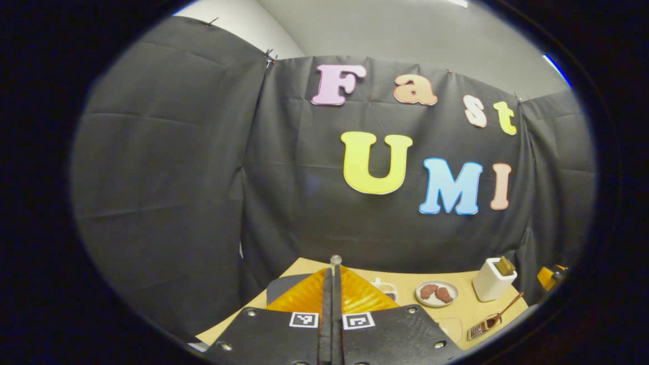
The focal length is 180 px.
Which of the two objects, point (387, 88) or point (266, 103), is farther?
point (266, 103)

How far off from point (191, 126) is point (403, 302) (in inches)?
49.08

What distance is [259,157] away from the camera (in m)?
0.91

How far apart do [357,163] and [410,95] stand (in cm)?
55.6

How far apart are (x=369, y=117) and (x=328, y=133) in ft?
0.77

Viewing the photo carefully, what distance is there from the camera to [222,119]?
0.75 metres

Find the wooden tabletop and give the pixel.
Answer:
(465,302)

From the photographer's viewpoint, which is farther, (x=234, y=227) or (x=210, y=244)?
(x=234, y=227)

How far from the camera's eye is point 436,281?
22.83 inches

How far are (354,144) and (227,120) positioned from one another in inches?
27.05

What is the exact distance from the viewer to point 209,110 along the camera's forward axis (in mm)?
670

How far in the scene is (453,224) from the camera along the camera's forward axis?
0.76 metres

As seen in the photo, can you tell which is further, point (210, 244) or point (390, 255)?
point (390, 255)

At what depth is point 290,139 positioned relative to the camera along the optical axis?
2.957 feet

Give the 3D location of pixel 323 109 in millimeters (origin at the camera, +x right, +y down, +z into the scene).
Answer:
(-7, -445, 873)

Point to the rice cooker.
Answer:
[284,286]

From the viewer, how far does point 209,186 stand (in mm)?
720

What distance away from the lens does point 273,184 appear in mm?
911

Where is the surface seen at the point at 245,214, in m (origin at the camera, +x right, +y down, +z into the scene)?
(-0.447, 0.207, 0.918)
